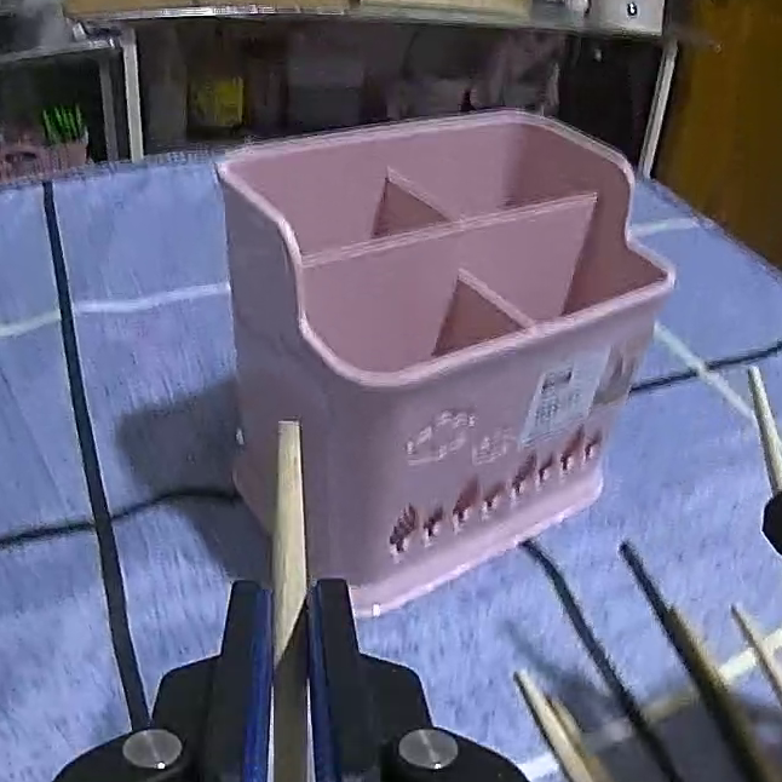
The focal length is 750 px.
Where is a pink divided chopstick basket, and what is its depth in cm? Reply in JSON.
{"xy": [447, 298], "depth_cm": 25.5}
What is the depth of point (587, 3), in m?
1.186
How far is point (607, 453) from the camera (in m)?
0.330
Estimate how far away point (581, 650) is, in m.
0.251
